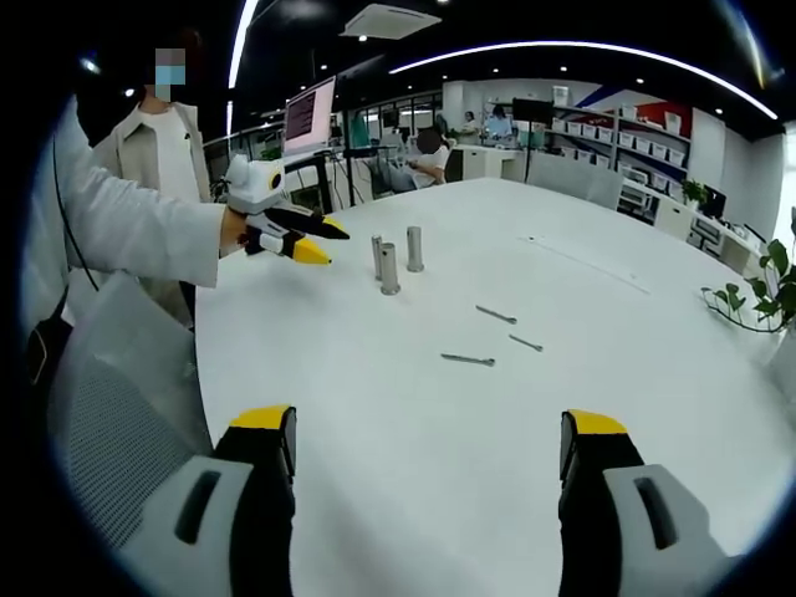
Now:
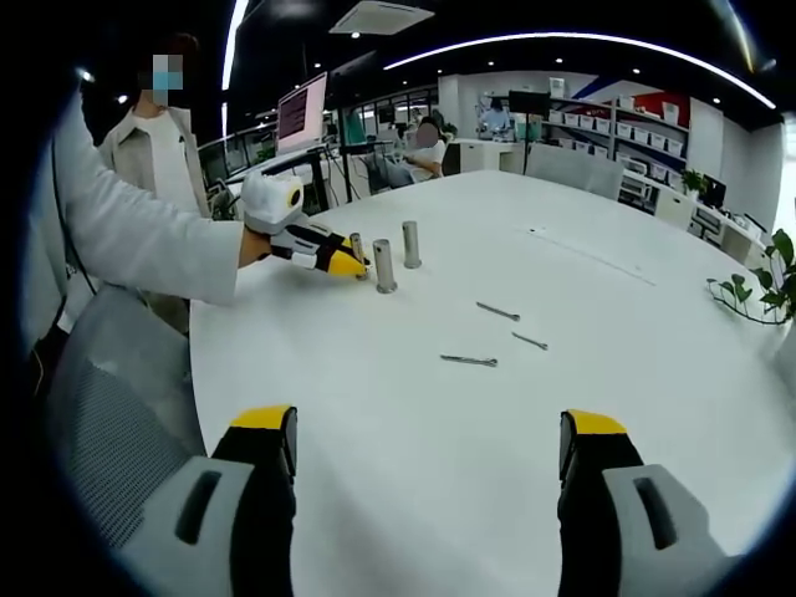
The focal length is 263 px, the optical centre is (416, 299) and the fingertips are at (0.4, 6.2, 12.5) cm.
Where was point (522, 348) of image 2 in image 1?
[519, 349]
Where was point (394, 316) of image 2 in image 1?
[396, 317]
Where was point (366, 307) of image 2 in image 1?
[369, 308]
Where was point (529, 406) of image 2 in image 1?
[525, 407]
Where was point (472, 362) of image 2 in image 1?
[470, 361]
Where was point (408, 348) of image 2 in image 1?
[410, 347]
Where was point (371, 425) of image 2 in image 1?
[373, 419]
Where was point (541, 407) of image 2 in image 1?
[536, 405]
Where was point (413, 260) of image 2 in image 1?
[416, 264]
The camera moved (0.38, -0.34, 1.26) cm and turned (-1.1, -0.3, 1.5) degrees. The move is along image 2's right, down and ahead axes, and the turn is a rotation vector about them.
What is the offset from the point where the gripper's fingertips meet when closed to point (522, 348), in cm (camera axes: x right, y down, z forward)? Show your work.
Same point in image 1: (519, 349)
Lens distortion: small
Corrected for the turn = (519, 349) rotated by (1.1, 0.3, -1.5) degrees = (521, 341)
Parallax in y = 341 - 348 = -7 px, too small to triangulate
Depth by eye ≈ 23.5 cm
Right of the camera ≈ 10.2 cm
Down from the camera ≈ 4.7 cm
From the fingertips = (right, down, depth) - fingertips = (10.2, 4.7, 23.5) - (0.4, 6.2, 12.5) = (9.8, -1.5, 11.0) cm
Would the fingertips close on that exact spot? no
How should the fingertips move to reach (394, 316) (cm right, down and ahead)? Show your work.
Same point in image 1: (396, 317)
Lens distortion: small
Corrected for the turn = (396, 317) rotated by (1.1, 0.3, -1.5) degrees = (398, 312)
Parallax in x = 398 - 394 = 4 px, too small to triangulate
Depth by eye ≈ 28.8 cm
Right of the camera = (x - centre x) · depth / focal length = (394 - 416) · 28.8 / 263 = -2.4 cm
Down from the camera = (y - centre y) · depth / focal length = (316 - 299) · 28.8 / 263 = 1.9 cm
From the fingertips = (right, down, depth) - fingertips = (-2.4, 1.9, 28.8) - (0.4, 6.2, 12.5) = (-2.8, -4.3, 16.3) cm
Would the fingertips close on that exact spot? no
